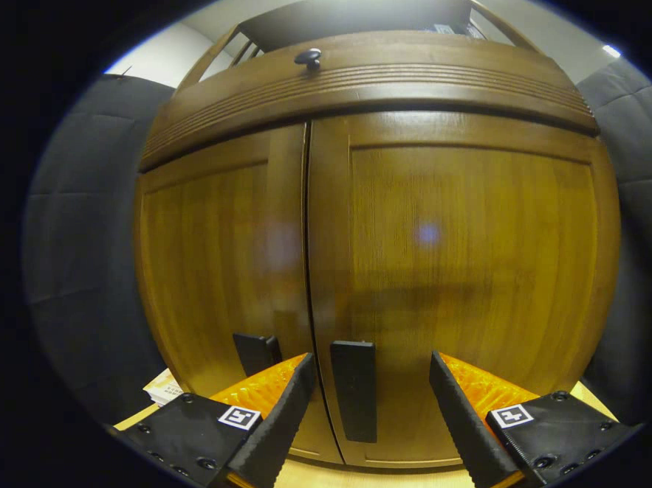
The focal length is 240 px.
[request] Which sits closer to the camera, the surface at (522, 159) or the surface at (446, 398), in this frame?
[reply] the surface at (446, 398)
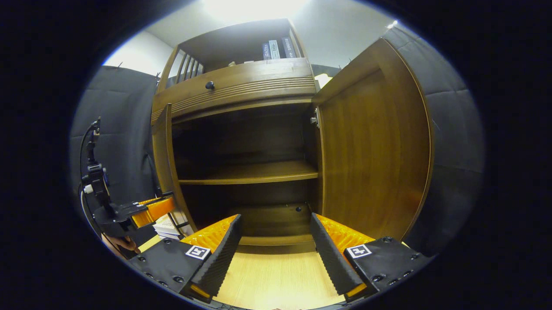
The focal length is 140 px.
[request] Which sits closer to the camera, the surface at (321, 65) or the surface at (308, 65), in this frame?
[reply] the surface at (308, 65)
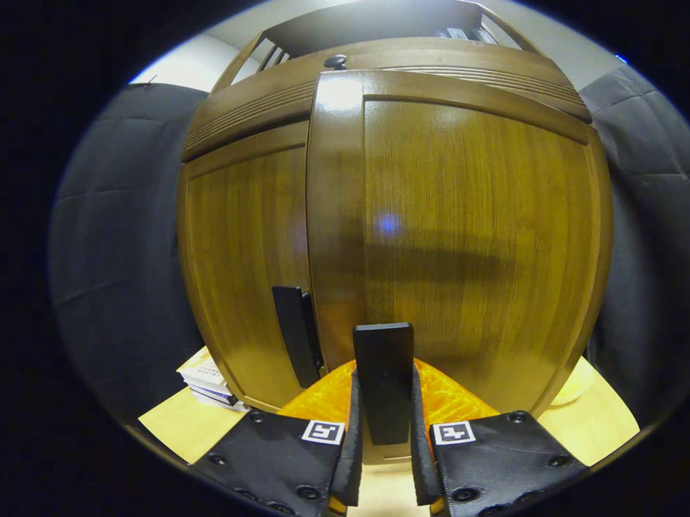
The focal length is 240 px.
[request] Which sits closer to the camera, the surface at (369, 419) or the surface at (280, 113), in this frame?
[reply] the surface at (369, 419)
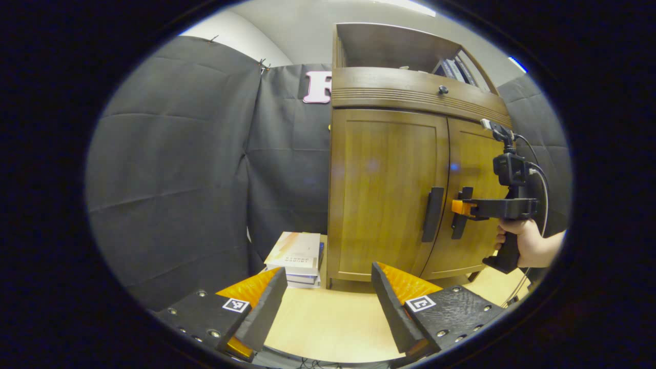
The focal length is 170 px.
[request] Which sits closer to the camera, the surface at (332, 214) or the surface at (268, 220), in this frame?
[reply] the surface at (332, 214)
